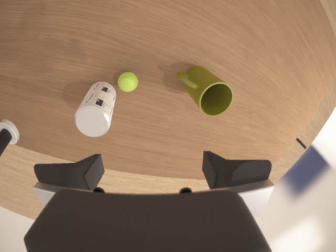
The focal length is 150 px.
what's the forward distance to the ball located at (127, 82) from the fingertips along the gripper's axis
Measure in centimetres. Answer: The approach depth from the fingertips to the ball located at (127, 82) is about 21.5 centimetres.
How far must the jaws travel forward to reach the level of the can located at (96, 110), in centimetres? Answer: Moving straight along its axis, the tool tip reaches the level of the can located at (96, 110) after 13.6 centimetres.
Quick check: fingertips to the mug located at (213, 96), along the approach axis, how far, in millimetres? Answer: In the gripper's forward direction, the gap from the tips to the mug located at (213, 96) measures 249 millimetres.
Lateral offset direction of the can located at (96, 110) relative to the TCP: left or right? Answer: Horizontally, the can located at (96, 110) is offset from the gripper to the left.
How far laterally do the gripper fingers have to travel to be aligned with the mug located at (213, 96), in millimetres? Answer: The left/right displacement of the mug located at (213, 96) relative to the tool tip is 123 millimetres to the right.
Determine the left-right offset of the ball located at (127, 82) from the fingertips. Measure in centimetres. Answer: Centering the tool tip on the ball located at (127, 82) calls for a sideways translation of 6.2 centimetres to the left.
